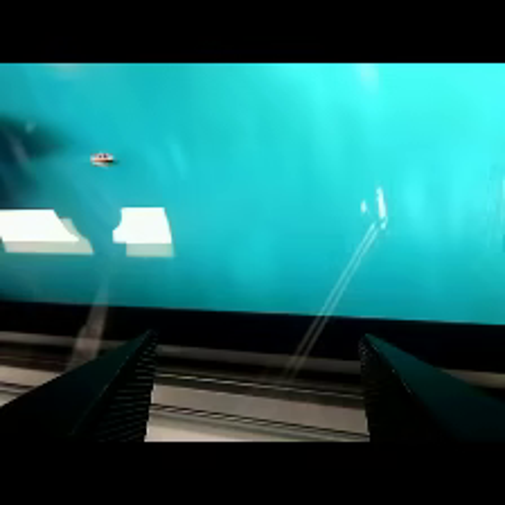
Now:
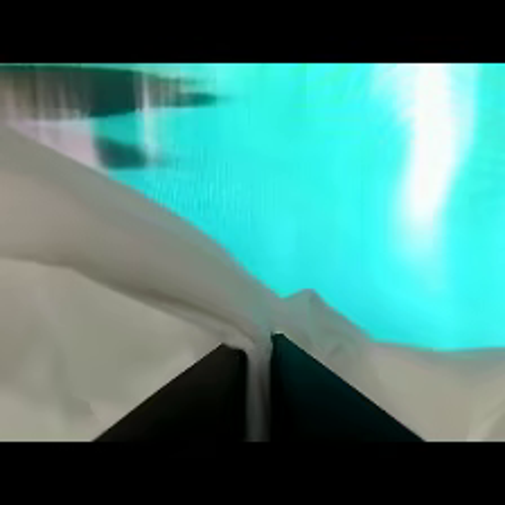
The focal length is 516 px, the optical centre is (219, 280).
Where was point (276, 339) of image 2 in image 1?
on the gripper
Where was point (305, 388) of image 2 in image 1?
on the gripper
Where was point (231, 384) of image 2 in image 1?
on the gripper
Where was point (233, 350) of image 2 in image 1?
on the gripper
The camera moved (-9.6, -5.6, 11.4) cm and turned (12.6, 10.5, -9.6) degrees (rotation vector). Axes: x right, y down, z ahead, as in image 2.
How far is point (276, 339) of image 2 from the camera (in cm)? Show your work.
In image 1: it moves with the camera, so can't triangulate
Depth by eye ≈ 15.8 cm
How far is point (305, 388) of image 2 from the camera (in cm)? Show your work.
In image 1: it moves with the camera, so can't triangulate
Depth by eye ≈ 11.9 cm
